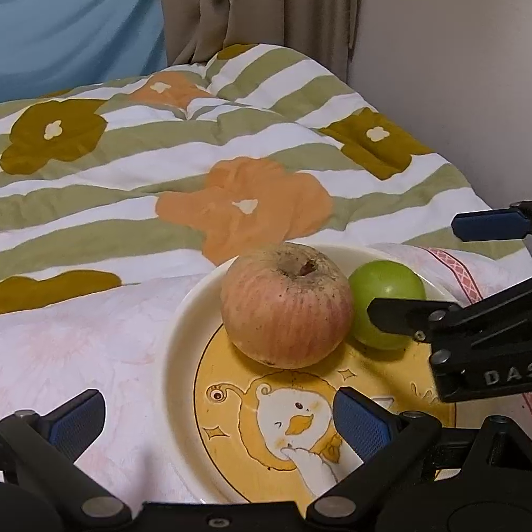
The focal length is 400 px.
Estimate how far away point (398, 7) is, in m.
0.802
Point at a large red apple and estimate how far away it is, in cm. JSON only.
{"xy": [286, 301], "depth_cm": 18.8}
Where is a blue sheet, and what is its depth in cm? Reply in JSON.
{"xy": [25, 17], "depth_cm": 90.4}
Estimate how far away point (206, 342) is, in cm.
23.8
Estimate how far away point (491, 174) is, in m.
0.763
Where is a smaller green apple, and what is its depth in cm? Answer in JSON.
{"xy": [383, 277], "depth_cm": 21.6}
